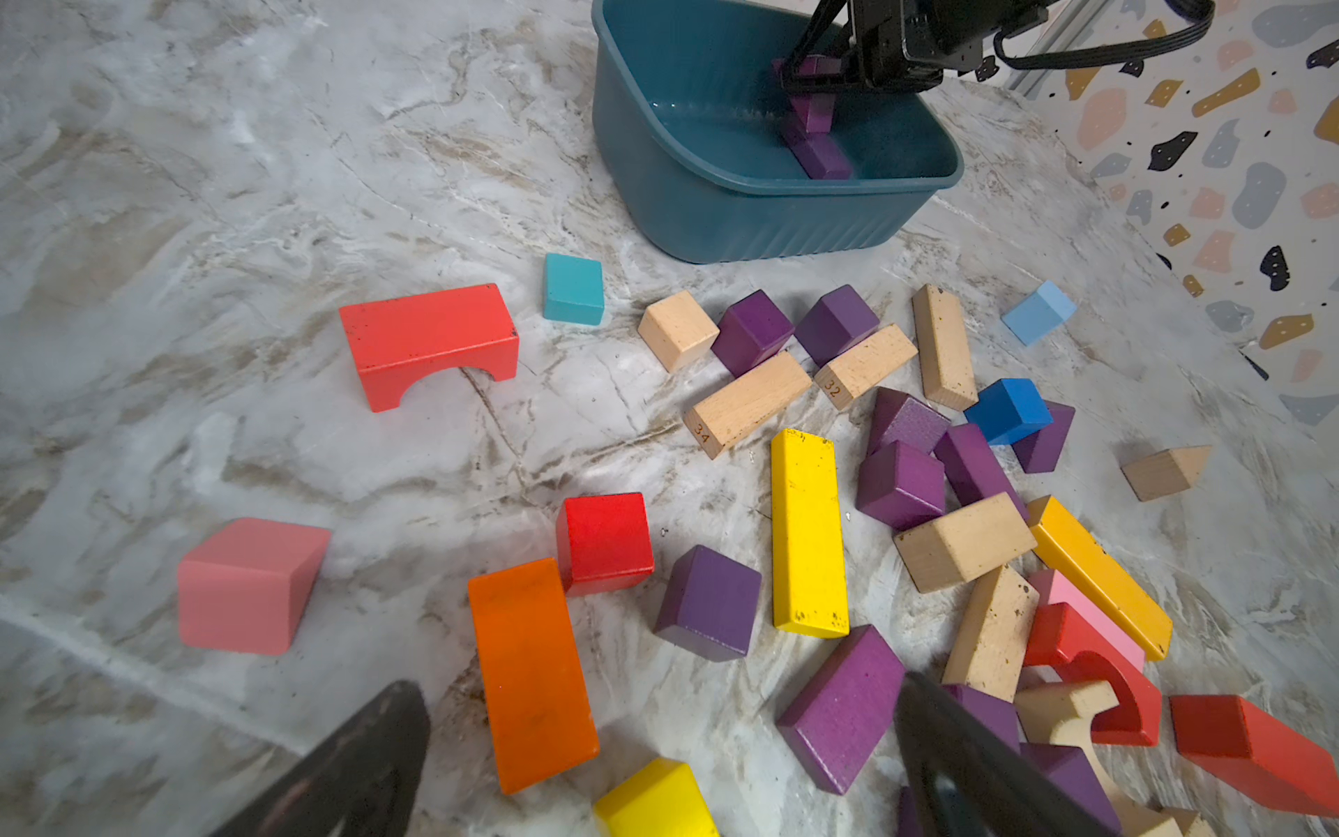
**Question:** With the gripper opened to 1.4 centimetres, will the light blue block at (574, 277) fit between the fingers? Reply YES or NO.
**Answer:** NO.

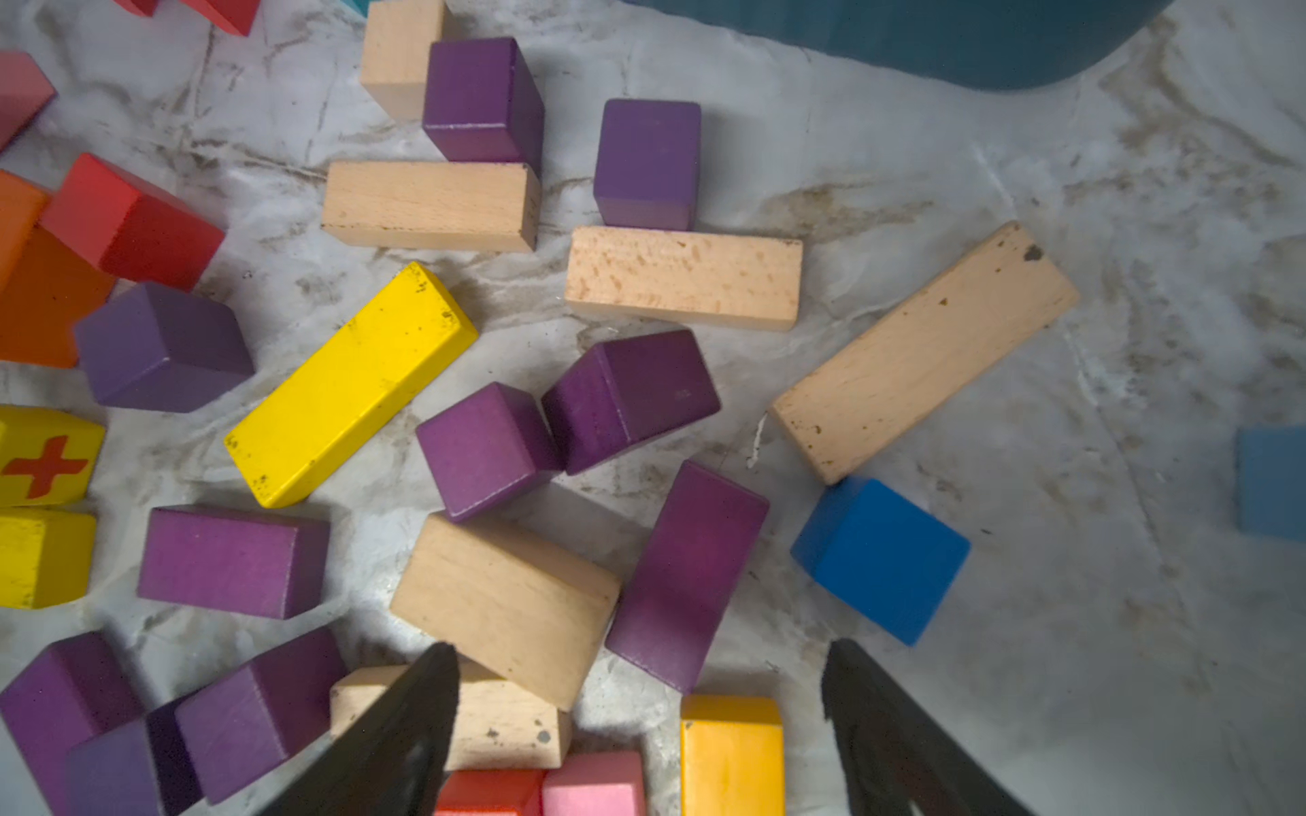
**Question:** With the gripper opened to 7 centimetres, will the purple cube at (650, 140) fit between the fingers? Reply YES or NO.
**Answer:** YES.

